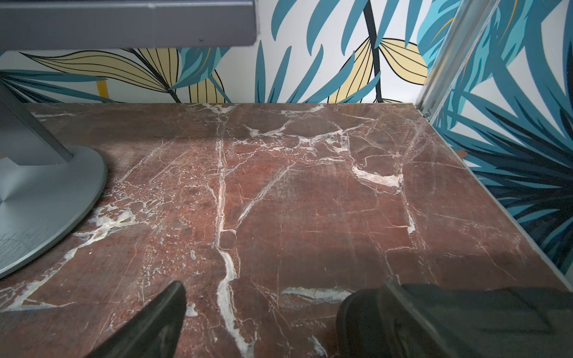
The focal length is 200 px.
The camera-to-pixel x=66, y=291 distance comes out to 18.0 cm.
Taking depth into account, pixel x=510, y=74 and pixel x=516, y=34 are 4.9 cm apart.
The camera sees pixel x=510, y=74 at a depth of 28.4 cm.
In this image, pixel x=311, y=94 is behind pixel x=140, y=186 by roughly 16.7 cm.
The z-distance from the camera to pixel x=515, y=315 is 9.9 cm.
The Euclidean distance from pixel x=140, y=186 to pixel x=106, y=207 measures 4.0 cm.
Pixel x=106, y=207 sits 24.0 cm from the camera.
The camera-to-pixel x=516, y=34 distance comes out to 27.7 cm.
